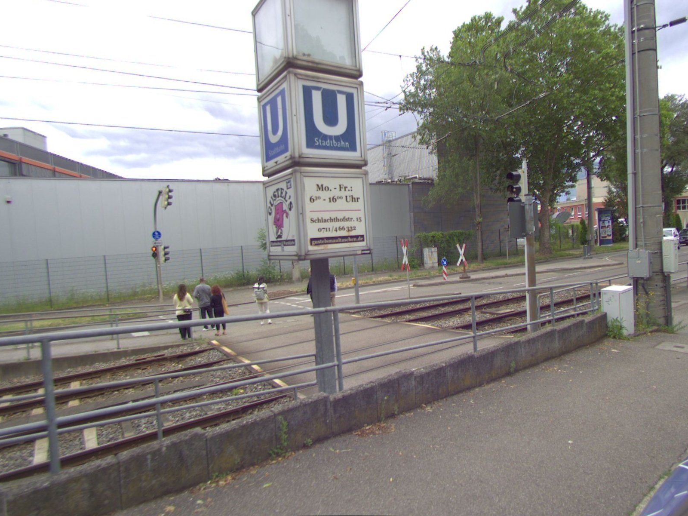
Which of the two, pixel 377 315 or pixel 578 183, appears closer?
pixel 377 315

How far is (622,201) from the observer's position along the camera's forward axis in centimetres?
4532

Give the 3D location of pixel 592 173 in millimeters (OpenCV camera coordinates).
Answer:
(24719, -8073, 42066)

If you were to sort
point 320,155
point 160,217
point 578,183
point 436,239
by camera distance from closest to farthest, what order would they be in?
point 320,155 < point 160,217 < point 436,239 < point 578,183

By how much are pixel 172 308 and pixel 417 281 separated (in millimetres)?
13758

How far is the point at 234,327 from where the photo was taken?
14402 mm

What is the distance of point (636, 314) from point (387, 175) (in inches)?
1553

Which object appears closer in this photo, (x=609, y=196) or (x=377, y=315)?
(x=377, y=315)

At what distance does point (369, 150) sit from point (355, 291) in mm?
18546

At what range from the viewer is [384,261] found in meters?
33.4

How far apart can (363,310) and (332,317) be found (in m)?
1.40

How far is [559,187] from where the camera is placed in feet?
135

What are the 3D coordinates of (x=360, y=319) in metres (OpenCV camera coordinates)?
(0.54, 1.91, 13.72)

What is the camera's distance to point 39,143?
4503 cm

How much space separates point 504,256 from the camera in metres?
39.4

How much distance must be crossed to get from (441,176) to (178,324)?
1266 inches

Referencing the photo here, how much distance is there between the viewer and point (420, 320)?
12897 millimetres

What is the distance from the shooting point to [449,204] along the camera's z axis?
3562 centimetres

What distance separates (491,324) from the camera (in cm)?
1243

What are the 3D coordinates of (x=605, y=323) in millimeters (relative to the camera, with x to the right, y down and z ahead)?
(4340, 1043, 7028)

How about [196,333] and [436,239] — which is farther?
[436,239]

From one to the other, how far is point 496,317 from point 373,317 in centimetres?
378

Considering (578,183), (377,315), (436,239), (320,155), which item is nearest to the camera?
(320,155)
